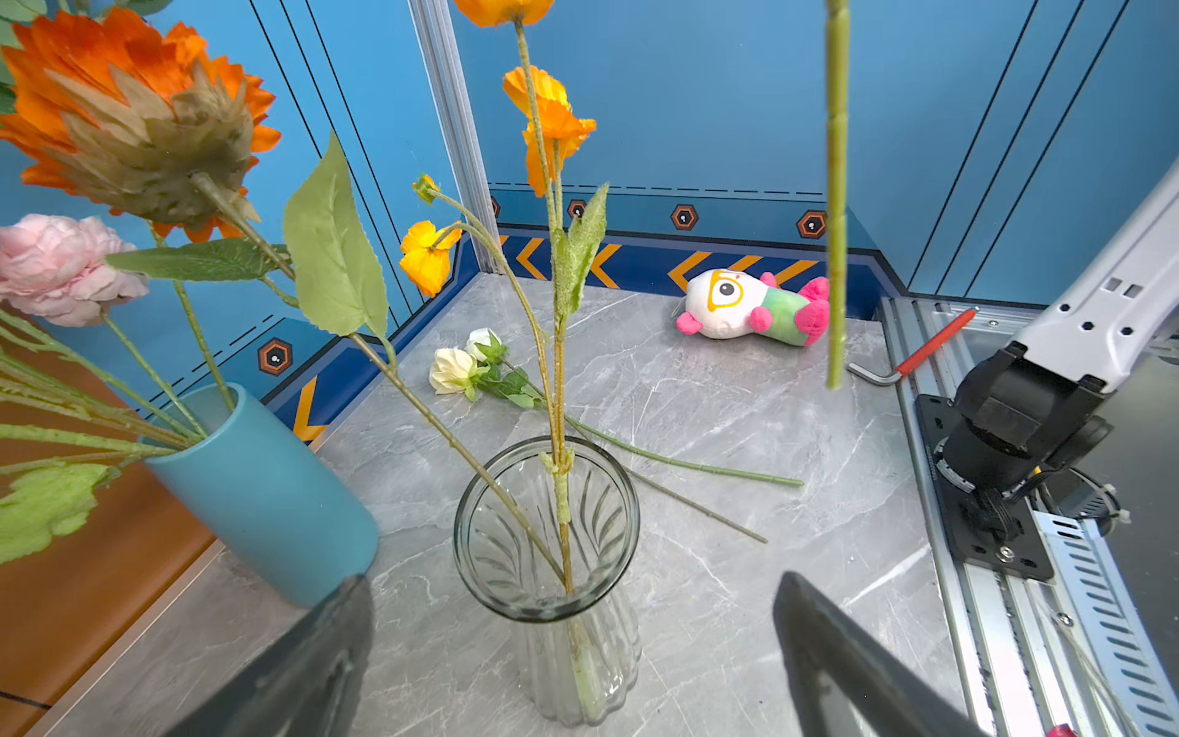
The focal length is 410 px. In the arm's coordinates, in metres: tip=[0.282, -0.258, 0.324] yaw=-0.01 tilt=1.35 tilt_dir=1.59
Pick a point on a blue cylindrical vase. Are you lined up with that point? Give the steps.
Blue cylindrical vase: pixel (274, 504)
Spot straight below the gripper: below the picture
Offset right in the picture ≈ -0.258 m
Offset up in the picture ≈ 0.150 m
Picture right, in the arm's axes = (cos(yaw), sin(yaw)) = (cos(-0.01), sin(-0.01)) = (1.000, -0.010)
Picture up, in the arm's axes = (-sin(yaw), cos(yaw)) = (0.010, 1.000)
Move = offset right * picture right + offset up * picture up = -0.258 * (1.000, -0.010) + 0.150 * (0.010, 1.000) = (-0.257, 0.153) m
Goal = tip + move = (0.282, -0.258) + (-0.257, 0.153) = (0.025, -0.105) m
Distance to move = sqrt((-0.257)^2 + 0.153^2) = 0.299 m
Lined up (within 0.02 m)? 0.299 >= 0.02, so no
